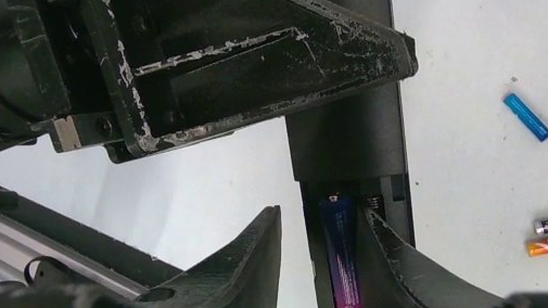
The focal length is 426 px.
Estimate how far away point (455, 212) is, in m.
0.337
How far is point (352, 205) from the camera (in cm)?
14.0
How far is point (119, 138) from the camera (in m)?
0.127
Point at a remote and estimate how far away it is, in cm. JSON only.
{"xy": [347, 139], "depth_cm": 13.5}
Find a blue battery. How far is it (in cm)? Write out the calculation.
Pixel: (528, 116)
Edge pixels: (506, 94), (547, 138)
Span in pixels = √((547 − 506)² + (138 − 94)²) = 60 px
Real span ≈ 4.4 cm
Depth = focal length × real span / span in pixels = 426 × 4.4 / 60 = 31.2 cm
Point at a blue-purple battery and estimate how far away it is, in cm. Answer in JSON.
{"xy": [341, 258], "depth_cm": 14.3}
